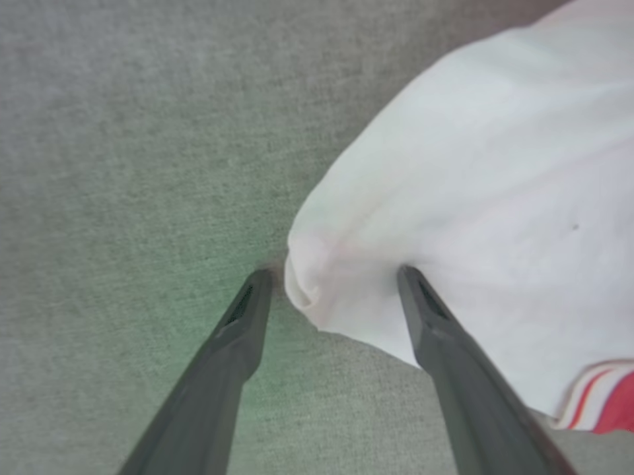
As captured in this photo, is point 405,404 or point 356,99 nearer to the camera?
point 356,99

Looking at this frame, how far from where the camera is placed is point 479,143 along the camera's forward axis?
9.0 centimetres

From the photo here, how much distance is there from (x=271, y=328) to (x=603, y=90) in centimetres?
12.9

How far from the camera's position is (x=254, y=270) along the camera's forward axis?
0.116 metres

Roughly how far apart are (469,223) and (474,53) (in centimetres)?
4.9

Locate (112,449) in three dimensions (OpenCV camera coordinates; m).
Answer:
(-0.085, 0.088, 0.138)

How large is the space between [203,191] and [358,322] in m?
0.070

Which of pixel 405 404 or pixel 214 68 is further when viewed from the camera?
pixel 405 404

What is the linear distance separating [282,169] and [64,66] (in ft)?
0.248

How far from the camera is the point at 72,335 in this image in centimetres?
12.4

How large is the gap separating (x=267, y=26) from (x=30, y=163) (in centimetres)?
9.0

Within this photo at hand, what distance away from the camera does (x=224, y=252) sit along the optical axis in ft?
0.376

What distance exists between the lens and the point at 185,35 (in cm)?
10.0

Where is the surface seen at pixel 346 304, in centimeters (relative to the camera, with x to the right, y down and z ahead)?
(1.0, 2.3, 11.2)

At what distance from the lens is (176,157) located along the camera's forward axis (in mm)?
107

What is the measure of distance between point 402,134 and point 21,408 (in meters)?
0.180

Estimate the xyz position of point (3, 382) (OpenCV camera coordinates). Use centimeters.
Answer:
(-12.4, 5.8, 13.0)

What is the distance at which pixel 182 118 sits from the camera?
0.343ft

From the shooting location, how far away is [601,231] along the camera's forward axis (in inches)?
3.90

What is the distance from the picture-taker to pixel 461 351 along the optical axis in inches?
2.71
